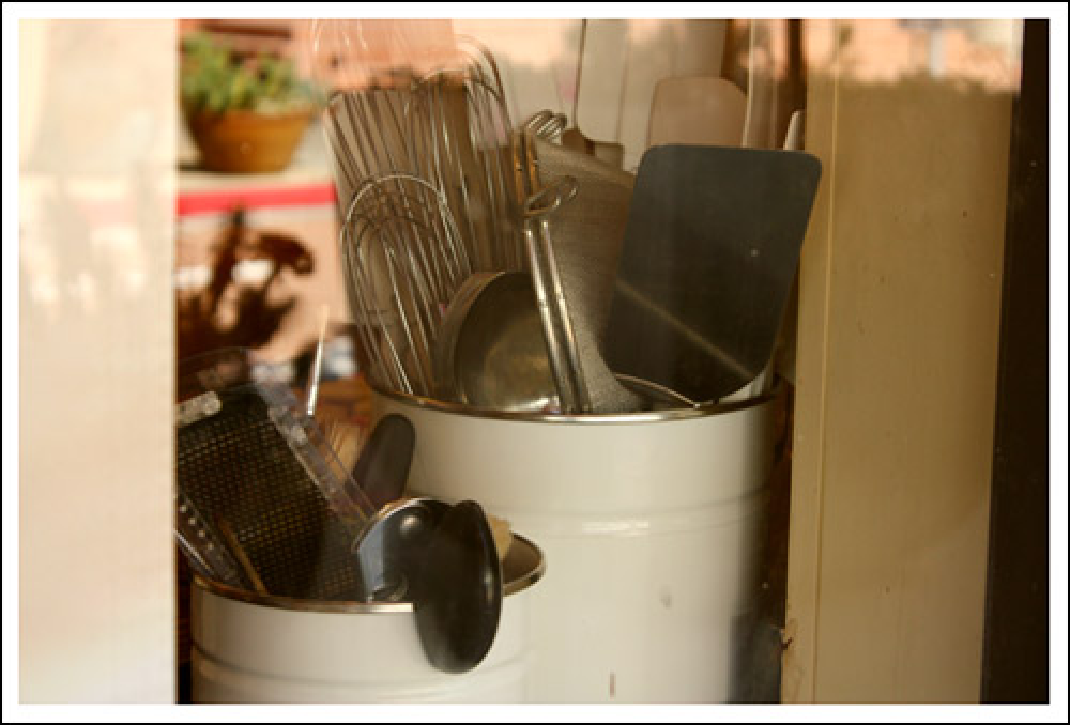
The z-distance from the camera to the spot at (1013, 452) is 0.934m.
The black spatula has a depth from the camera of 1.029m.
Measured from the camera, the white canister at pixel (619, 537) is 1.060m away.
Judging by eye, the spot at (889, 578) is 1.031m from the camera.
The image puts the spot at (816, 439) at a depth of 1.060m.
